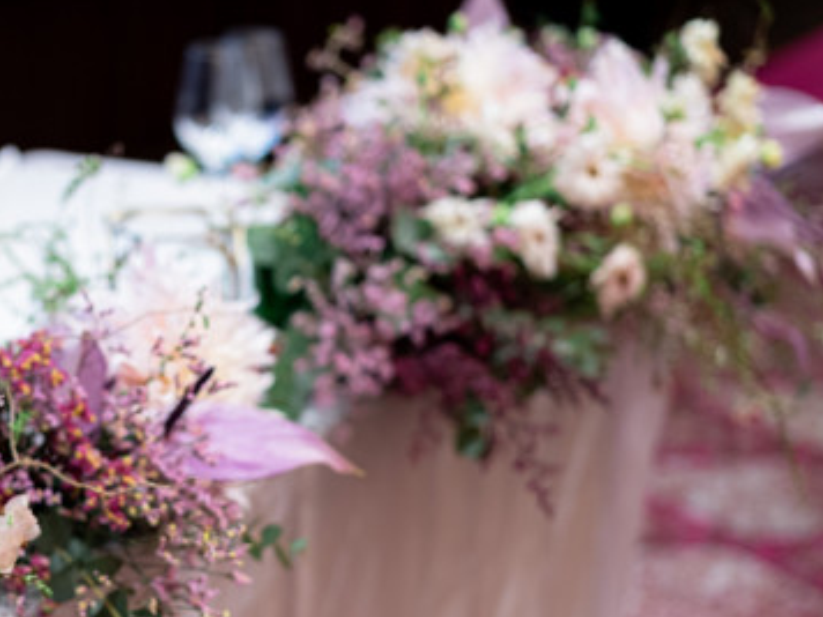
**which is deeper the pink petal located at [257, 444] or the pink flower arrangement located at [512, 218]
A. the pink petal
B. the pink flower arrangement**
B.

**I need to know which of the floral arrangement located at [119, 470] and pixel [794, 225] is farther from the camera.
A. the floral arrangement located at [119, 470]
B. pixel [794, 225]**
B.

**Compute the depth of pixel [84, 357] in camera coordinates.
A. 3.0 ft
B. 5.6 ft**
B.

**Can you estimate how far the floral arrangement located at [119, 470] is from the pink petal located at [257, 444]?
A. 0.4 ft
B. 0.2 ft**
A.

